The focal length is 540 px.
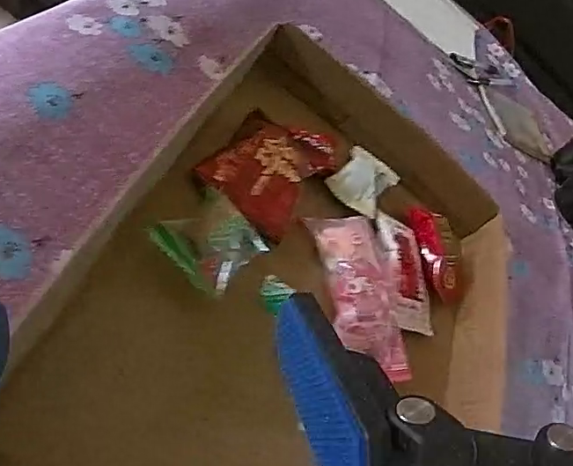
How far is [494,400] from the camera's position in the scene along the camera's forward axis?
0.862ft

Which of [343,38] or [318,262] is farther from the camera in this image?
[343,38]

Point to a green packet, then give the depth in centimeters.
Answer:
(213, 246), 22.2 centimeters

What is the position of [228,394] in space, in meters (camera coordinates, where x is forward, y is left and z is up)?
(0.209, 0.021, -0.064)

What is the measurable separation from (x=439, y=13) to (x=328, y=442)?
67.9cm

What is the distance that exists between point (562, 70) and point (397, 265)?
4.953ft

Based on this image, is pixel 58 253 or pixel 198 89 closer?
pixel 58 253

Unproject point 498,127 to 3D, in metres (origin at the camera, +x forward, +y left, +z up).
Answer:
(0.570, -0.243, 0.108)

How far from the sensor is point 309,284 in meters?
0.27

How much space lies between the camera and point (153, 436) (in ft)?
0.59

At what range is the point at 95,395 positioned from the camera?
6.92 inches

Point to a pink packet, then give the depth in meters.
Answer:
(363, 281), 0.261 meters

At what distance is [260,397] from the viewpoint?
0.22m

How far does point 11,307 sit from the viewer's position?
0.17 m

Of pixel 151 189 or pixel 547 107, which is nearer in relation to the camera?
pixel 151 189

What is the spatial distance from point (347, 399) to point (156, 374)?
124mm

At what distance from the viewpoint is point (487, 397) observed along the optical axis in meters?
0.27

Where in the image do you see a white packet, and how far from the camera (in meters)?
(361,180), 0.312 meters

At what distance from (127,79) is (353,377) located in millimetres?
214

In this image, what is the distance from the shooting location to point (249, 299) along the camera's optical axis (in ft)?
0.78

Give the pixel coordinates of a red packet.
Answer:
[261, 171]
